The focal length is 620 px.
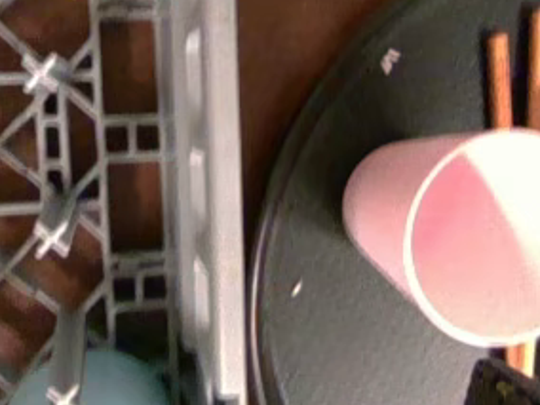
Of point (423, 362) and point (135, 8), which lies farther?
point (423, 362)

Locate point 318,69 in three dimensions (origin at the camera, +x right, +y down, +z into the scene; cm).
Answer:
(2.2, -6.3, 29.6)

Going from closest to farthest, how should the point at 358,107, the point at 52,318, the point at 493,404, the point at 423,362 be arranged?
the point at 493,404
the point at 52,318
the point at 358,107
the point at 423,362

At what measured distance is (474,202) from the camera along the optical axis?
270 millimetres

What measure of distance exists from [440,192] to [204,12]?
0.146 metres

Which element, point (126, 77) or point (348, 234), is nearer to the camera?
point (126, 77)

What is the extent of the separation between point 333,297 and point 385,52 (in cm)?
12.1

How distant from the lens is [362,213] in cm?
27.4

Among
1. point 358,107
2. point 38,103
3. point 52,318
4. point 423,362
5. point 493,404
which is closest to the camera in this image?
point 493,404

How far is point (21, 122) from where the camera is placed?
0.247m

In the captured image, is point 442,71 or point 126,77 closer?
point 126,77

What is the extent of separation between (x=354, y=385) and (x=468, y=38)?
179mm

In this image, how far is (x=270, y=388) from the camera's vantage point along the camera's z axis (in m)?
0.306

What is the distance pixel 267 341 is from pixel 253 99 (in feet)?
0.381

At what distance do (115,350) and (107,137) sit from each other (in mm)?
95

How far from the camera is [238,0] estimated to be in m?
0.282

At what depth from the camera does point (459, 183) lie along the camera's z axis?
0.274 m

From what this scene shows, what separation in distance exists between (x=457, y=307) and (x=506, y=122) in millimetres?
112

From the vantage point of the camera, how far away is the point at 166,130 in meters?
0.264

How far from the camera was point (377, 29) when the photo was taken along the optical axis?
0.289 metres

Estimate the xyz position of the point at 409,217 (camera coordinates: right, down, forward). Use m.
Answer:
(0.047, 0.005, 0.221)

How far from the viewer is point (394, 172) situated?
25.4 centimetres

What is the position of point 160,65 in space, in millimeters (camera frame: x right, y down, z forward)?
(-48, -59, 261)
